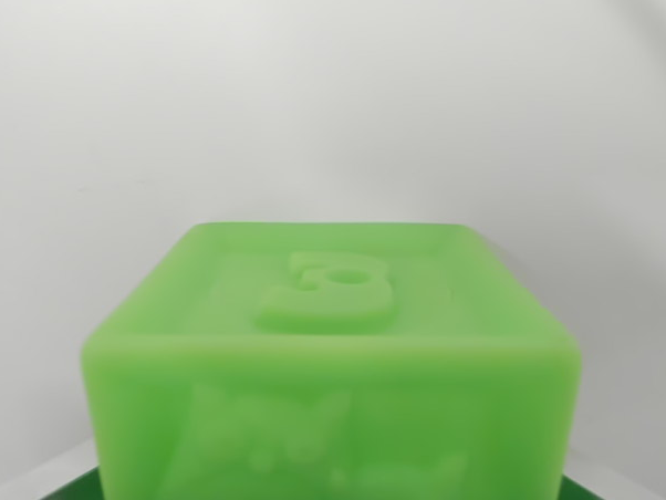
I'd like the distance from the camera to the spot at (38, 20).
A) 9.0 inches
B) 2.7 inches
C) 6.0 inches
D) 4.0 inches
D
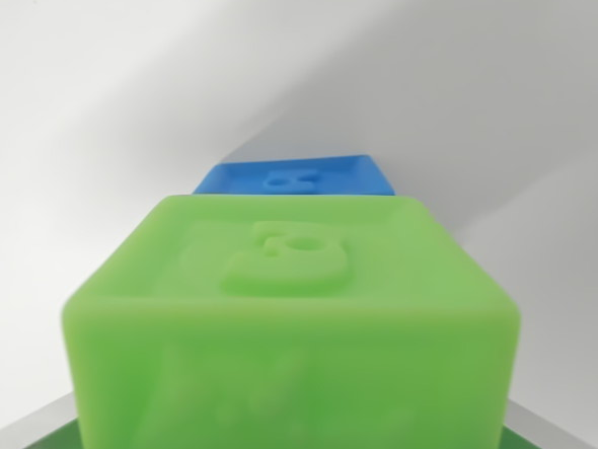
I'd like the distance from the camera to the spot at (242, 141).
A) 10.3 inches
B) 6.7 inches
B
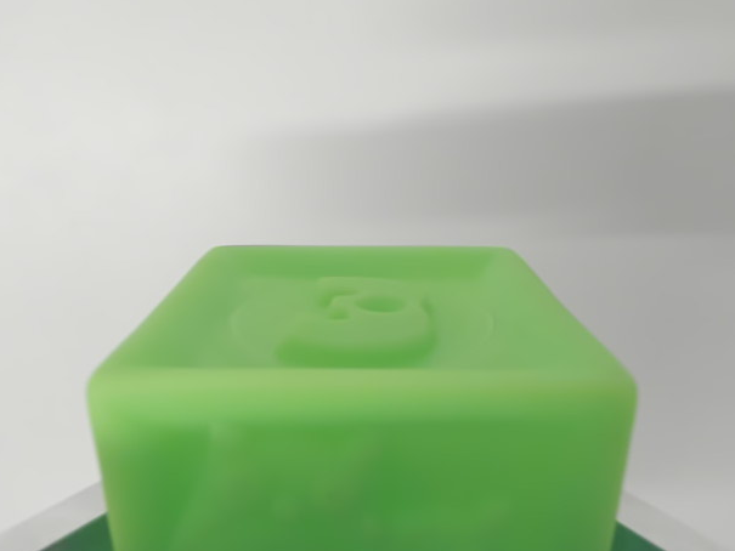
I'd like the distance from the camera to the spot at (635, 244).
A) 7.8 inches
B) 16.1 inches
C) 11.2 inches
C
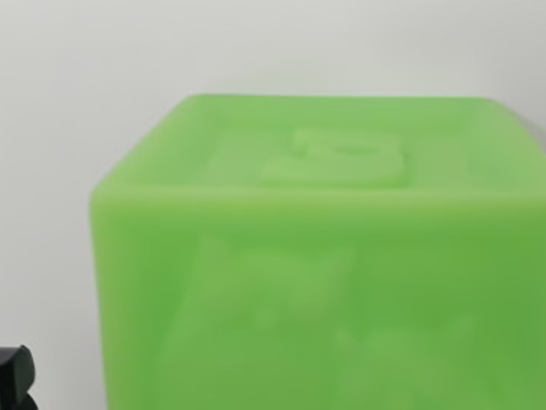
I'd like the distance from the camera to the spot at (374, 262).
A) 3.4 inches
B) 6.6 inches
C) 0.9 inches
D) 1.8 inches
A
